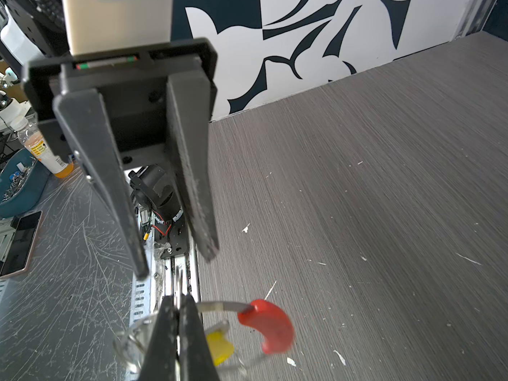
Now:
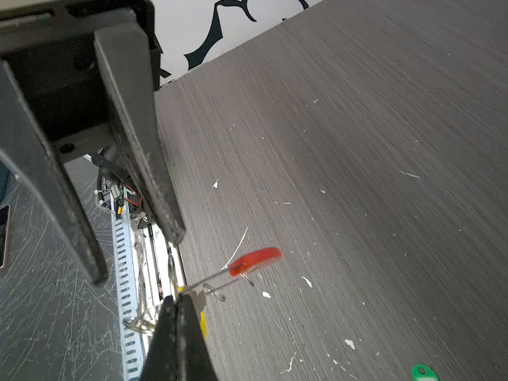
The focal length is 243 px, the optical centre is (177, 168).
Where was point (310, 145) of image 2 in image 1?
[351, 207]
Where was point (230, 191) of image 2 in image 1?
[261, 239]
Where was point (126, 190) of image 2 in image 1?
[154, 217]
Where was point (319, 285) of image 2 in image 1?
[354, 365]
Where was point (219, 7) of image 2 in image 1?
[267, 62]
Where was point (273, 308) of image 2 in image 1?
[297, 378]
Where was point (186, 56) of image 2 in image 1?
[229, 101]
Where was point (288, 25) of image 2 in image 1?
[334, 86]
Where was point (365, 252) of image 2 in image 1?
[412, 339]
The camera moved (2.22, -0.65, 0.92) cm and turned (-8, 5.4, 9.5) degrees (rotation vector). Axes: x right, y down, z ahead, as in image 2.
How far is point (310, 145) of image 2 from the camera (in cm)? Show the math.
Same point in image 1: (351, 207)
Lens distortion: small
Corrected for the turn = (351, 207) rotated by (8, -5.4, -9.5) degrees = (319, 146)
Parallax in x = 319 - 310 = 9 px, too small to triangulate
Estimated depth ≈ 43.3 cm
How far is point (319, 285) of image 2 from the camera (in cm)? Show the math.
Same point in image 1: (354, 365)
Lens distortion: small, but non-square pixels can throw off triangulation
Estimated depth ≈ 33.9 cm
